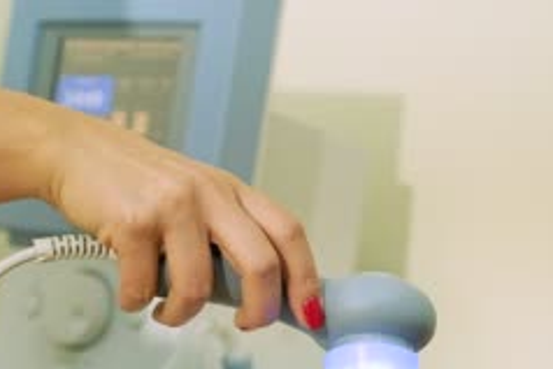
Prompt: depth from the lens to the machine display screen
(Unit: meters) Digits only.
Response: 1.7

